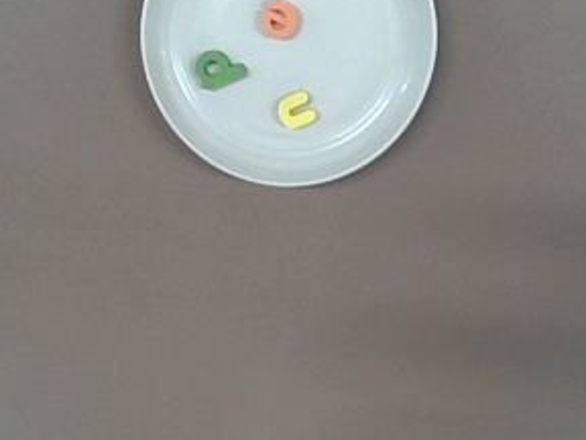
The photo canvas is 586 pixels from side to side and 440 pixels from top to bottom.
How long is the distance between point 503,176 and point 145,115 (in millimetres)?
265

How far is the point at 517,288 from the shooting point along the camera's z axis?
606 millimetres

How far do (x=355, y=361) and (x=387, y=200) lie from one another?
0.442 feet

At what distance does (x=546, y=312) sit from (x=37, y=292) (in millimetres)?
397

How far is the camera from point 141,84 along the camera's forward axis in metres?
0.567

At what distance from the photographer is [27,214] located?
0.598 m

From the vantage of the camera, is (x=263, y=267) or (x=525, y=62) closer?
(x=525, y=62)

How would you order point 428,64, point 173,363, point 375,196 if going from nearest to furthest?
point 428,64
point 375,196
point 173,363

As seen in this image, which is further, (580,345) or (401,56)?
(580,345)

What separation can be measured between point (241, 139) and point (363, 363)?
204 mm

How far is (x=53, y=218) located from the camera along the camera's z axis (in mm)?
598

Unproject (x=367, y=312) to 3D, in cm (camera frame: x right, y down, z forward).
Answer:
(5.8, 7.2, 61.4)

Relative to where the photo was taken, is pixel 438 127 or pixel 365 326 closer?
pixel 438 127

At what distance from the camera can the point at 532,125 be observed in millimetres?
569

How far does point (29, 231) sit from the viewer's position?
0.601m

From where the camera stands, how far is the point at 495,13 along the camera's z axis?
21.53 inches

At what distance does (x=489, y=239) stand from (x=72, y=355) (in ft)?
1.120

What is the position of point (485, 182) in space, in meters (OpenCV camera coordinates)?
(0.141, -0.028, 0.582)

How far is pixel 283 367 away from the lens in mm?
630

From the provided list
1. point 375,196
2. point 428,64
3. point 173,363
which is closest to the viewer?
point 428,64

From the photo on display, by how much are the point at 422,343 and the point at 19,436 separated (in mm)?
345

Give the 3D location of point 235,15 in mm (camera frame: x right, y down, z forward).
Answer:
(-40, -141, 546)

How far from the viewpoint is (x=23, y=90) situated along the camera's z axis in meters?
0.569
